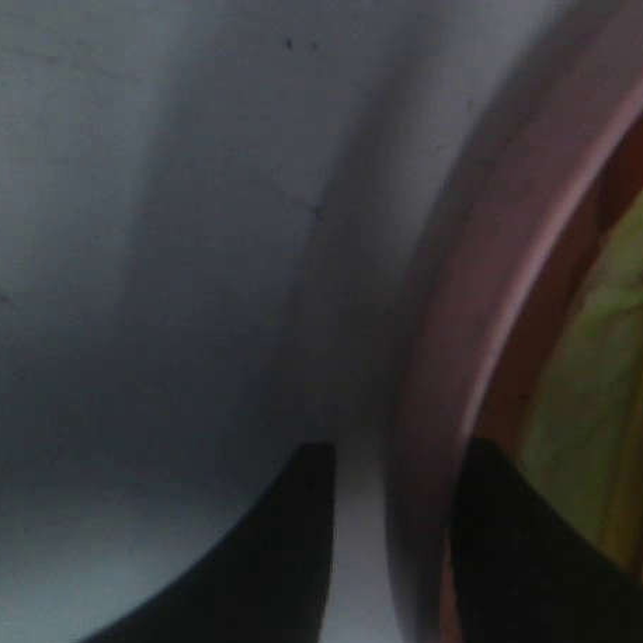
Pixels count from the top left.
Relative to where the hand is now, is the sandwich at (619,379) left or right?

Right.

